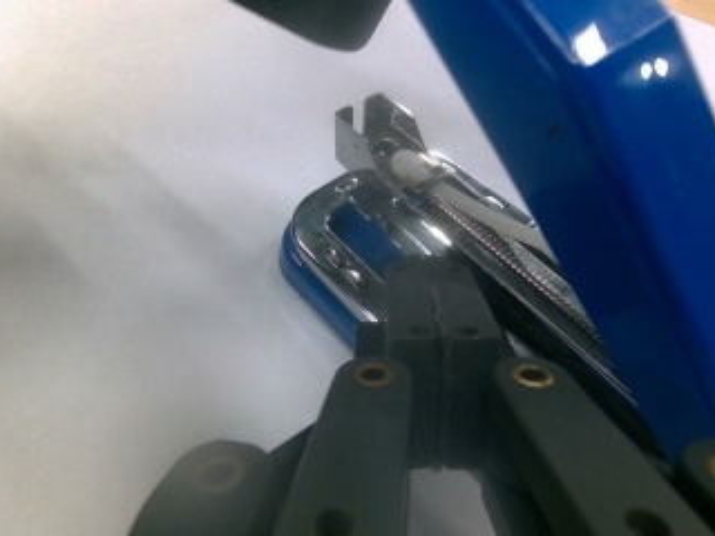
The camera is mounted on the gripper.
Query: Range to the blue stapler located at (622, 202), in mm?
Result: I'd say 64 mm.
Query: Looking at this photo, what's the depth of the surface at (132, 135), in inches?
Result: About 6.8 in.
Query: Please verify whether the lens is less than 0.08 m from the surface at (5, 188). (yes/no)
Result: No
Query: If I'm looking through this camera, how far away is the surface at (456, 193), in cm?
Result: That's 10.0 cm.
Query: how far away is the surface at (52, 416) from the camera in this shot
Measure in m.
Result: Looks like 0.112 m.
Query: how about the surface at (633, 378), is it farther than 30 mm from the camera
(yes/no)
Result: Yes
